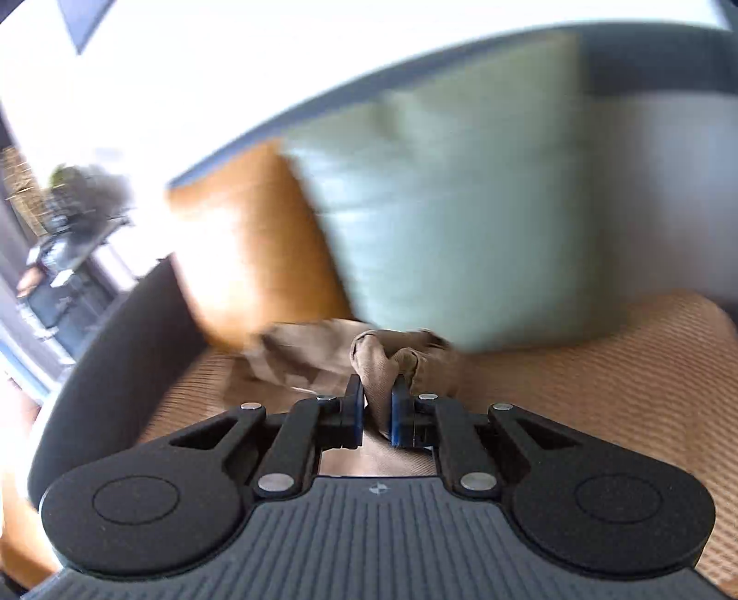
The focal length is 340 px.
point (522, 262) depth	15.5 inches
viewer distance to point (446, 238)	16.4 inches
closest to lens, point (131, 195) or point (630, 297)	point (630, 297)
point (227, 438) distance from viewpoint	2.7 inches
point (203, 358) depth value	31.0 inches
